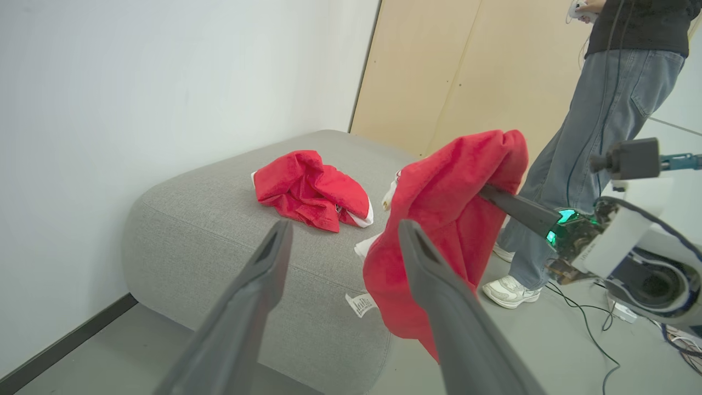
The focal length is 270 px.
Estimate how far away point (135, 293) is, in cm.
51.1
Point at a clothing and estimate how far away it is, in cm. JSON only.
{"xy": [639, 103], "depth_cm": 59.4}
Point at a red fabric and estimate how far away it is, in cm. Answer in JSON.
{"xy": [483, 158], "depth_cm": 19.4}
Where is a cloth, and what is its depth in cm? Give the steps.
Position in the image: (313, 193)
Opposite edges: (267, 165), (368, 225)
Size in pixels = √((368 − 267)² + (225 − 165)²) = 117 px
Actual size ≈ 21.0 cm
Depth = focal length × actual size / size in pixels = 270 × 21.0 / 117 = 48.5 cm
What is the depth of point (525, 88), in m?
1.40
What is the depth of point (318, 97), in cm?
117.2
